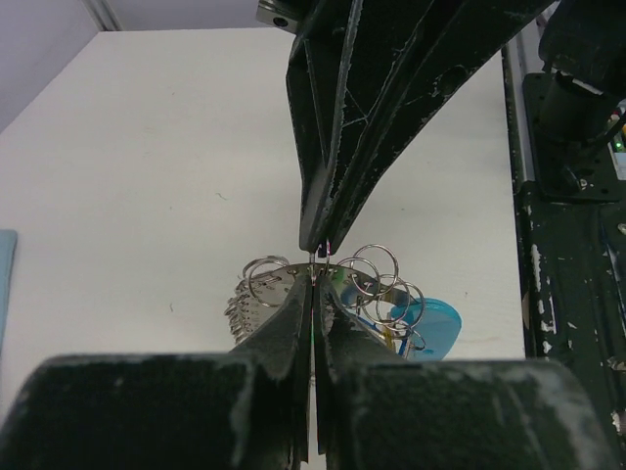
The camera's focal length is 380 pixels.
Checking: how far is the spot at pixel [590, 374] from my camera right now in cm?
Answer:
Somewhere near 27.6 centimetres.
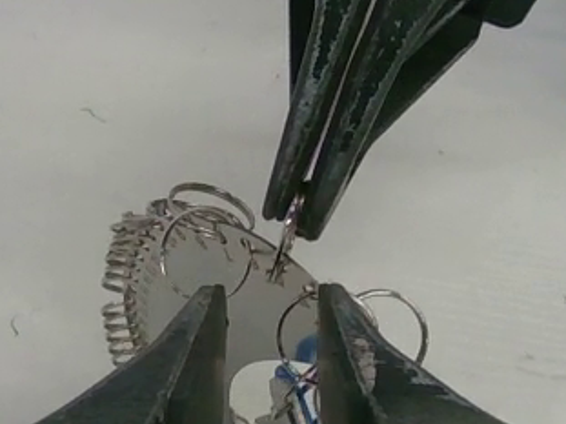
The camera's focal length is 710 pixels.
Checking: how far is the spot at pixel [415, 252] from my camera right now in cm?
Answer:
Somewhere near 36.4 centimetres.
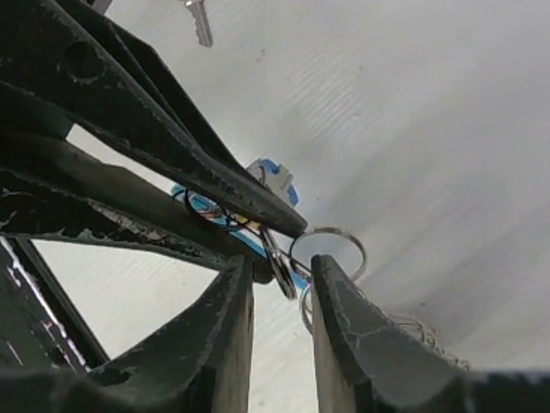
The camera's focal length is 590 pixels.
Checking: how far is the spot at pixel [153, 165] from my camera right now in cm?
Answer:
Somewhere near 13.8 centimetres.
